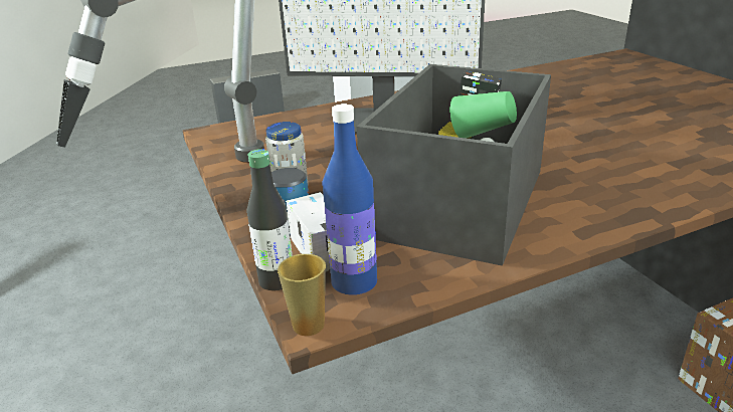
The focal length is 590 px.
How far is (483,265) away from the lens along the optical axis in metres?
0.990

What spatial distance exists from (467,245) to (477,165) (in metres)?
0.155

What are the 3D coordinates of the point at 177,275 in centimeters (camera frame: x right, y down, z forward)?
(-77.8, 28.8, 245.0)

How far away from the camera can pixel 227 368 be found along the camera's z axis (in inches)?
77.84

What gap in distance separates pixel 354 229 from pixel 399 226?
17.6 cm

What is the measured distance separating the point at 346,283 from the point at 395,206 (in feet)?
0.567

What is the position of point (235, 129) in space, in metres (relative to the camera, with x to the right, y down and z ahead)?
(-0.348, -0.205, 1.577)

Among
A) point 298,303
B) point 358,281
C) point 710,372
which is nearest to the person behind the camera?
point 298,303

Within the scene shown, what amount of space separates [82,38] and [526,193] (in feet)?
2.901

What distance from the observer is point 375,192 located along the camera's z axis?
102.3 cm

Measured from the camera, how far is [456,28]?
1.417 m

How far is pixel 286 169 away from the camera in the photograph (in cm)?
109.7

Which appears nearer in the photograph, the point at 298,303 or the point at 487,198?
the point at 298,303

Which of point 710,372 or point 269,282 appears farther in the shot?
point 710,372

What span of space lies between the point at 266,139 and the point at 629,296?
1.635 m

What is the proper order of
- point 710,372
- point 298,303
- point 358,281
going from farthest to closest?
point 710,372 > point 358,281 > point 298,303

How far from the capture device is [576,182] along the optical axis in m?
1.234

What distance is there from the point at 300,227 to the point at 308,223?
3.1cm

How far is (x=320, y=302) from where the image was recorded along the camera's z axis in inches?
33.02

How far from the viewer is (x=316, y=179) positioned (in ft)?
4.262

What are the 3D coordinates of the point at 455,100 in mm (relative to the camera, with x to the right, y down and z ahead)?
(177, -208, 1154)

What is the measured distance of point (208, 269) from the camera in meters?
2.476
